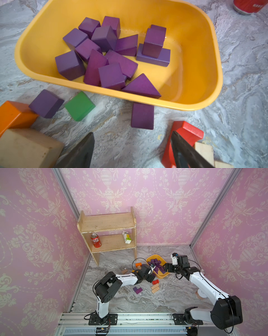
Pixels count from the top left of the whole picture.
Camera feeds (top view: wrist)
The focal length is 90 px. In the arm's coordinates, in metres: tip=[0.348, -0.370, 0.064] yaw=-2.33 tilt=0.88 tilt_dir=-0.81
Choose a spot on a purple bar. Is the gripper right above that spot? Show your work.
Purple bar: pixel (143, 115)
Where the gripper would land: (131, 132)
Offset right in the image ≈ 0.015 m
Offset up in the image ≈ 0.019 m
Image right, in the arm's axes = (cos(yaw), sin(yaw)) = (cos(-2.33), sin(-2.33)) = (-0.688, -0.725)
Image up, in the arm's axes = (-sin(yaw), cos(yaw)) = (0.725, -0.688)
Move = offset right × image right + offset up × image up = 0.015 × (-0.688, -0.725) + 0.019 × (0.725, -0.688) = (0.003, -0.024) m
New position = tip + move = (0.348, -0.370) + (0.003, -0.024) = (0.351, -0.394) m
Distance to move = √(0.003² + (-0.024)²) = 0.024 m
Lined up (within 0.02 m)? 0.024 ≥ 0.02, so no
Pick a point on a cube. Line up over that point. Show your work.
Cube: pixel (46, 103)
Where the gripper would land: (131, 132)
Offset right in the image ≈ -0.124 m
Offset up in the image ≈ 0.037 m
Image right, in the arm's axes = (cos(yaw), sin(yaw)) = (cos(-2.33), sin(-2.33)) = (-0.688, -0.725)
Image up, in the arm's axes = (-sin(yaw), cos(yaw)) = (0.725, -0.688)
Move = offset right × image right + offset up × image up = -0.124 × (-0.688, -0.725) + 0.037 × (0.725, -0.688) = (0.112, 0.064) m
New position = tip + move = (0.348, -0.370) + (0.112, 0.064) = (0.460, -0.306) m
Distance to move = √(0.112² + 0.064²) = 0.129 m
Lined up already (within 0.02 m)? 0.129 ≥ 0.02, so no
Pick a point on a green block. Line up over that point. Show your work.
Green block: pixel (79, 106)
Where the gripper would land: (131, 132)
Offset right in the image ≈ -0.075 m
Offset up in the image ≈ 0.034 m
Image right, in the arm's axes = (cos(yaw), sin(yaw)) = (cos(-2.33), sin(-2.33)) = (-0.688, -0.725)
Image up, in the arm's axes = (-sin(yaw), cos(yaw)) = (0.725, -0.688)
Move = offset right × image right + offset up × image up = -0.075 × (-0.688, -0.725) + 0.034 × (0.725, -0.688) = (0.076, 0.031) m
New position = tip + move = (0.348, -0.370) + (0.076, 0.031) = (0.424, -0.339) m
Distance to move = √(0.076² + 0.031²) = 0.082 m
Lined up already (within 0.02 m)? 0.082 ≥ 0.02, so no
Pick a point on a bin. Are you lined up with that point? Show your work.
Bin: pixel (195, 58)
Where the gripper would land: (131, 132)
Offset right in the image ≈ 0.102 m
Offset up in the image ≈ 0.101 m
Image right, in the arm's axes = (cos(yaw), sin(yaw)) = (cos(-2.33), sin(-2.33)) = (-0.688, -0.725)
Image up, in the arm's axes = (-sin(yaw), cos(yaw)) = (0.725, -0.688)
Move = offset right × image right + offset up × image up = 0.102 × (-0.688, -0.725) + 0.101 × (0.725, -0.688) = (0.003, -0.143) m
New position = tip + move = (0.348, -0.370) + (0.003, -0.143) = (0.351, -0.513) m
Distance to move = √(0.003² + (-0.143)²) = 0.143 m
Lined up (within 0.02 m)? 0.143 ≥ 0.02, so no
